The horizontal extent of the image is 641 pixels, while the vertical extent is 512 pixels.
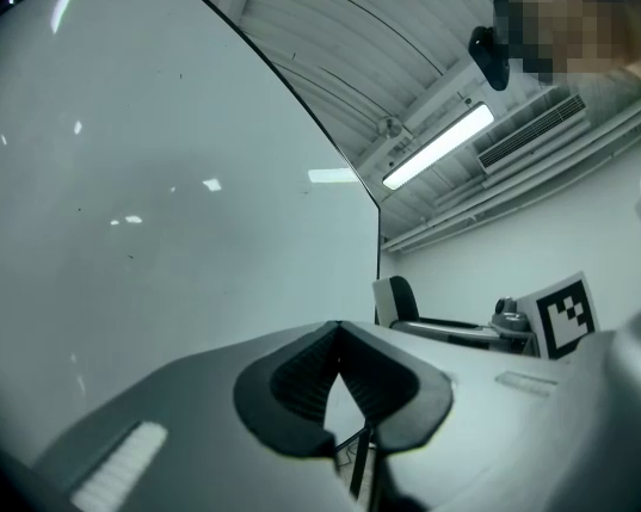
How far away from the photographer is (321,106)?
1.269 m

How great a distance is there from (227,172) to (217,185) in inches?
1.11

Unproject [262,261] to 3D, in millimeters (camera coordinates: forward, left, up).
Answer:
(288, 94, -10)

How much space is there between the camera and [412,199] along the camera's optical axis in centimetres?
206.2

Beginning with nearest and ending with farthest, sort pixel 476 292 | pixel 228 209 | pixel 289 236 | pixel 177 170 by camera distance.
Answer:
pixel 177 170 → pixel 228 209 → pixel 289 236 → pixel 476 292

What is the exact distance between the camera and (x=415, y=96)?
3.208 ft

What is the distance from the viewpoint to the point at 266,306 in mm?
286

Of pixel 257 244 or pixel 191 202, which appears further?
pixel 257 244

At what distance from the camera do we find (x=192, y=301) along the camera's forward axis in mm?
202

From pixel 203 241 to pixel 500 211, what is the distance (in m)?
2.640

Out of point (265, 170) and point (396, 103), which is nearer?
point (265, 170)

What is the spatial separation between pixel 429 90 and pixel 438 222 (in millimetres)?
1421

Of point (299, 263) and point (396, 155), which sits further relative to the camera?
point (396, 155)

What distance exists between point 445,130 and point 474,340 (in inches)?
60.25

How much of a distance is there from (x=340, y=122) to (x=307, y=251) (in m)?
1.578

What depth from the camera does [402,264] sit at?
2.720 meters

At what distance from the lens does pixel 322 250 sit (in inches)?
16.28

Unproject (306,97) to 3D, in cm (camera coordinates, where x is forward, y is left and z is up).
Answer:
(121.3, 15.8, 135.2)

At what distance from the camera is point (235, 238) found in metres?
0.254

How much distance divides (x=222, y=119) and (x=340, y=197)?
348 millimetres

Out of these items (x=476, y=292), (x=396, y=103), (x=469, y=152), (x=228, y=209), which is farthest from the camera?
(x=476, y=292)

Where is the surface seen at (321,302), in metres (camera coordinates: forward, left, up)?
(0.390, -0.002, -0.101)

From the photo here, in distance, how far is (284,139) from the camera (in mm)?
339
